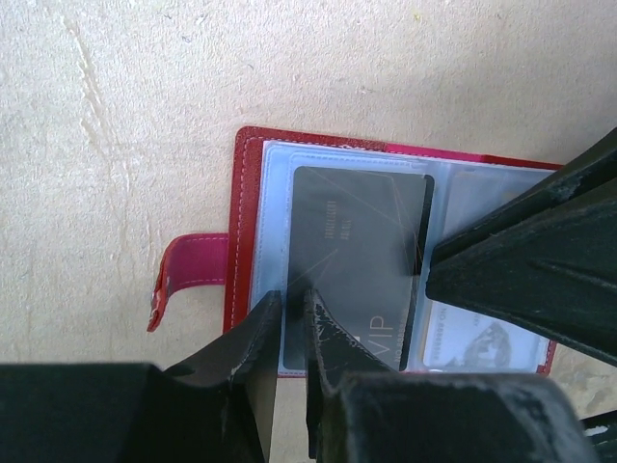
the spot at pixel (302,388) vs the spot at pixel (147,389) nearer = The spot at pixel (147,389).
more distant: the spot at pixel (403,261) or the spot at pixel (313,348) = The spot at pixel (403,261).
the spot at pixel (249,229) z-depth = 5.7 inches.
the spot at pixel (540,102) to the spot at pixel (29,394) depth separation = 5.1 inches.
distance between the spot at pixel (249,229) and the spot at pixel (540,102) = 5.3 inches.
